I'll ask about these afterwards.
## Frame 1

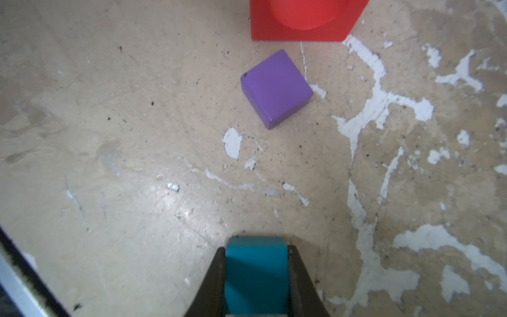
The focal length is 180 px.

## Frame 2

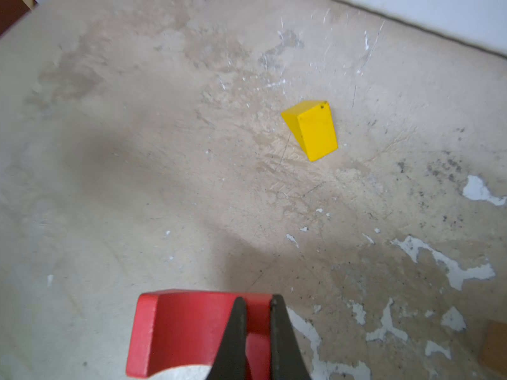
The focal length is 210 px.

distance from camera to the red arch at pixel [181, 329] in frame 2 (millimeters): 94
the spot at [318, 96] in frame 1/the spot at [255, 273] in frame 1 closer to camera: spot at [255, 273] in frame 1
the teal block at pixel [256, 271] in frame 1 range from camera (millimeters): 83
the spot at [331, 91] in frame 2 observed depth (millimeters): 214
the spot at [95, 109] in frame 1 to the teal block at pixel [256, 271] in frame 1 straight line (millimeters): 133
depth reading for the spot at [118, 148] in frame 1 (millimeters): 110
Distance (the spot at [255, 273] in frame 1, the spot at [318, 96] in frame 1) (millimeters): 99
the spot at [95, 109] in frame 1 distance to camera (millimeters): 113
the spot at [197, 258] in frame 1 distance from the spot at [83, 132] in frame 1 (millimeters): 102
